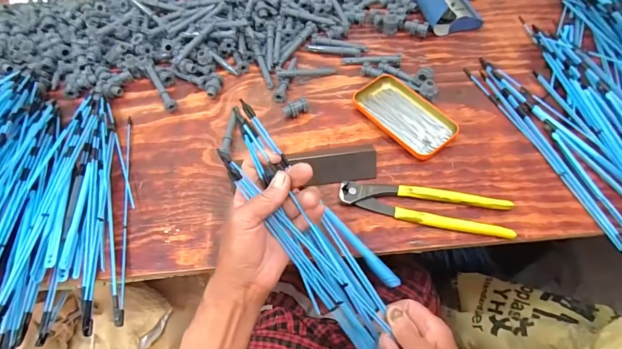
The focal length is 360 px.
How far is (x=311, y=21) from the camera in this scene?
62.9cm

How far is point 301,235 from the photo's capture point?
0.38 meters

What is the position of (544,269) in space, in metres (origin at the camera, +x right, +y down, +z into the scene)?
(0.696, 0.284, 1.088)

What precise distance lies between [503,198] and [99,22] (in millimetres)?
729

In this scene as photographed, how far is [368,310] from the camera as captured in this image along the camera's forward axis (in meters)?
0.40

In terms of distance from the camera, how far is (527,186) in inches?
18.07

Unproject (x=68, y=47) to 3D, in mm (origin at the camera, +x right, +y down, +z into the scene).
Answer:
(-431, -227, 635)

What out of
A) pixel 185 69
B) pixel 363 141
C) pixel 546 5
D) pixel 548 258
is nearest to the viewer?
pixel 363 141

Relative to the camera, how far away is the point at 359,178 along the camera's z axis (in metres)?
0.48

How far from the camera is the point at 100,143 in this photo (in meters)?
0.52

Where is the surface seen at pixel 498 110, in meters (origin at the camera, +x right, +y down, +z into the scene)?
(0.271, -0.092, 0.523)

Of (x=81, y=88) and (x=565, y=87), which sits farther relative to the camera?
(x=81, y=88)

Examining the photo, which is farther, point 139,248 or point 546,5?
point 546,5

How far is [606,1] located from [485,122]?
0.963 feet

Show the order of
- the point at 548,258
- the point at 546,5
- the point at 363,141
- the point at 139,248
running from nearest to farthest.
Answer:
the point at 139,248, the point at 363,141, the point at 546,5, the point at 548,258

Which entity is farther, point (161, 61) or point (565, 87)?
point (161, 61)

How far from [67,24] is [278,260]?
2.070 ft

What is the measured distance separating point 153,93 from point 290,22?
0.872 feet

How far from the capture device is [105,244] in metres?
0.46

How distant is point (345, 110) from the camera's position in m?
0.54

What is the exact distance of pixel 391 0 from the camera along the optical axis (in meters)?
0.66

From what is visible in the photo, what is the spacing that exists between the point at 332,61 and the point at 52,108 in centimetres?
44.0

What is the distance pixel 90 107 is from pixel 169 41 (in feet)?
0.59
